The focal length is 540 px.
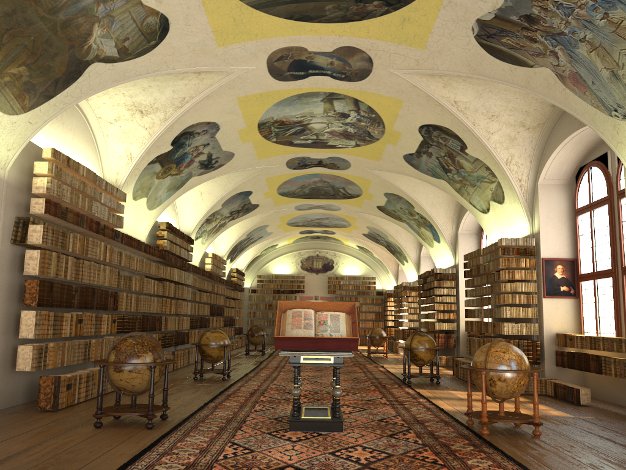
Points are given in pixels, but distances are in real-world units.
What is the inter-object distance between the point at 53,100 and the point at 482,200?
11.8m

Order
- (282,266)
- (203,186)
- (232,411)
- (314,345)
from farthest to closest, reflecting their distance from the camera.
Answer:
(282,266)
(203,186)
(232,411)
(314,345)

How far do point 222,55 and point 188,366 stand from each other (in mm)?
11571

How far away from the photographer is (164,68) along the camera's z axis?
11.2 metres

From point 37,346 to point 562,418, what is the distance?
9.50m

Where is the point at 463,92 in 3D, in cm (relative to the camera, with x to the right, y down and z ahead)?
(348, -355, 1253)

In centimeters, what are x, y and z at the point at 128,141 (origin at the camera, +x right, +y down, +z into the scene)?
(-466, -263, 1370)

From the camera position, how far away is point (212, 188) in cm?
2092

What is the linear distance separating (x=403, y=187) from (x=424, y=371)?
6927 millimetres

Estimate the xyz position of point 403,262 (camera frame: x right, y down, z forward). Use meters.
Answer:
(5.32, 0.96, 31.95)

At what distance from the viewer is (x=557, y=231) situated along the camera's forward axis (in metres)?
13.7

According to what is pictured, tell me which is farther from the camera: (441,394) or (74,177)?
(441,394)

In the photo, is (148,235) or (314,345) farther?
(148,235)

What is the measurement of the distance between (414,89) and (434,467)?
923 centimetres

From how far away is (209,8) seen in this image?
978cm

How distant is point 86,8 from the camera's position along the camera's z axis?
8.54 metres

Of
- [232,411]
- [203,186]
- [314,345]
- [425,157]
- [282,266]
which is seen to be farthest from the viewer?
[282,266]

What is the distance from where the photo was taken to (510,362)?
827 cm

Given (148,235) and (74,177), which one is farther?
(148,235)

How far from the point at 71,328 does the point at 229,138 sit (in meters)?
7.49

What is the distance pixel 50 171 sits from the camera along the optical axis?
33.0 ft

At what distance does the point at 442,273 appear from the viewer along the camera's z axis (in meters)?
23.8

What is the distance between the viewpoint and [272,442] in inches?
290
